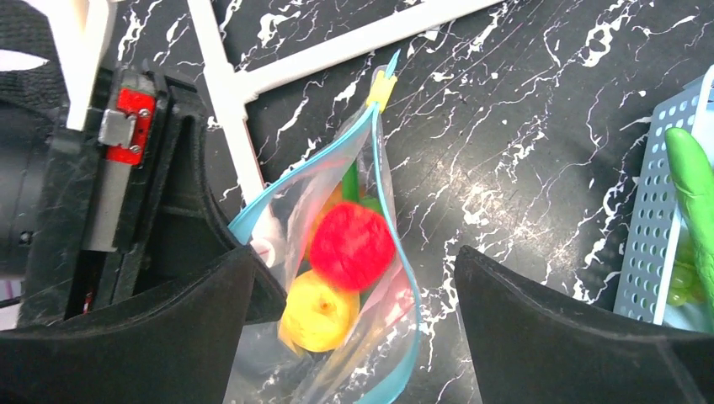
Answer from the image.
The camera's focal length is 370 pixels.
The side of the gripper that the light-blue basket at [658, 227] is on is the right.
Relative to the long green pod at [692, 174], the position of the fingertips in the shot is lower.
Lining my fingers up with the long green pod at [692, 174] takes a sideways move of 22.5 cm right.
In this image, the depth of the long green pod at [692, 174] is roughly 23.9 cm.
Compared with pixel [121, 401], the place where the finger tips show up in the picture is higher.
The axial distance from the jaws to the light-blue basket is 8.7 cm.
